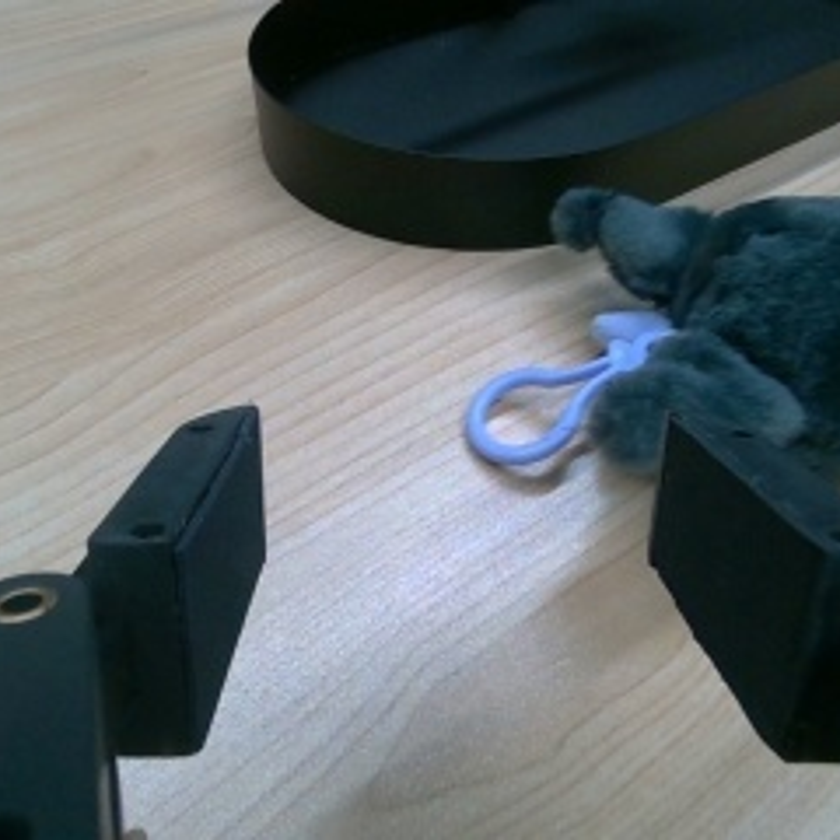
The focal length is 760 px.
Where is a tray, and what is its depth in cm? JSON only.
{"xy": [446, 110], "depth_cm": 27.8}
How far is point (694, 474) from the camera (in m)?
0.090
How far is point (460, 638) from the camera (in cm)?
15.0
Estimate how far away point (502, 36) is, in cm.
31.7
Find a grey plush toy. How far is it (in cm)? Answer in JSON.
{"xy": [827, 351], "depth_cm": 14.5}
